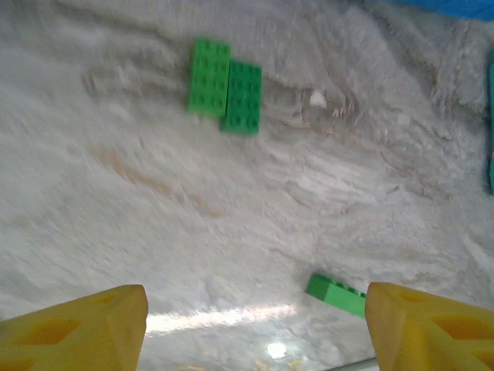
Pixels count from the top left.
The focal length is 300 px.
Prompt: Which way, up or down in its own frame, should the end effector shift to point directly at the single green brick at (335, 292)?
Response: down

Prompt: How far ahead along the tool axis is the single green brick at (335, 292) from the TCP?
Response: approx. 153 millimeters

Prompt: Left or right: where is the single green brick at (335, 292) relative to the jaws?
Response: right

